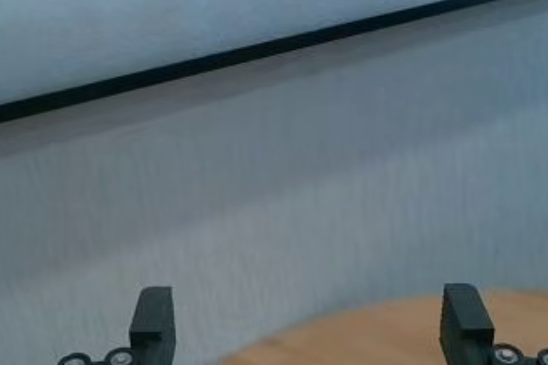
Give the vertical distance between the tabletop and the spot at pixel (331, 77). The spot at pixel (331, 77) is 20.3 centimeters above the tabletop.
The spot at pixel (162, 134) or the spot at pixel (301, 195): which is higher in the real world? Of the spot at pixel (162, 134) and the spot at pixel (301, 195), the spot at pixel (162, 134) is higher.
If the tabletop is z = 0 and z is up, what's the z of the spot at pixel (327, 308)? Relative to the tabletop, the height of the spot at pixel (327, 308) is 0.0 centimeters.
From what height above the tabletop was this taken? The camera is 32.0 centimeters above the tabletop.
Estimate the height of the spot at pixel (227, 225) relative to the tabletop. The spot at pixel (227, 225) is 10.9 centimeters above the tabletop.
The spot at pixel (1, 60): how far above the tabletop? Relative to the tabletop, the height of the spot at pixel (1, 60) is 27.6 centimeters.
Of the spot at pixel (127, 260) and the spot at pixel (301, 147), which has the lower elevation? Of the spot at pixel (127, 260) and the spot at pixel (301, 147), the spot at pixel (127, 260) is lower.
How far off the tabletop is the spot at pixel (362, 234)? The spot at pixel (362, 234) is 5.4 centimeters above the tabletop.
